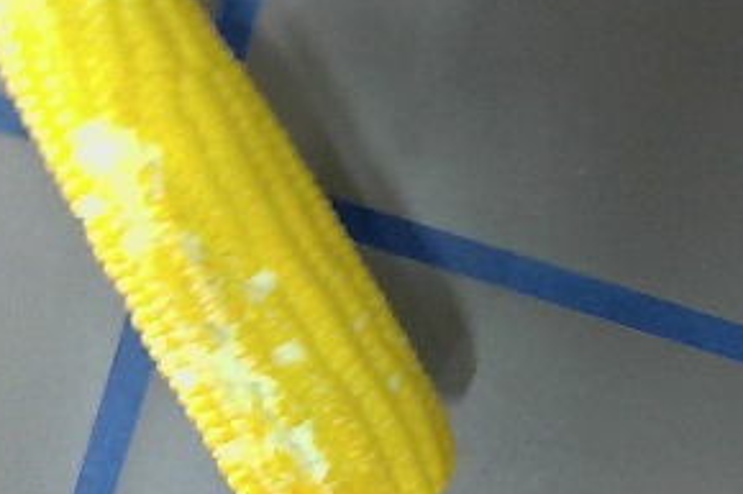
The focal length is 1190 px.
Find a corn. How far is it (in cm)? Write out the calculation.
Pixel: (277, 344)
Edges: (85, 228), (273, 118)
Size in pixels = √((273 - 85)² + (228 - 118)²) = 218 px
True size ≈ 4.6 cm
Distance = focal length · true size / size in pixels = 1190 · 4.6 / 218 = 25.1 cm
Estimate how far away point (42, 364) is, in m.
0.305
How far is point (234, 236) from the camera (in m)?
0.252
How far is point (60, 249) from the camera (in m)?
0.298
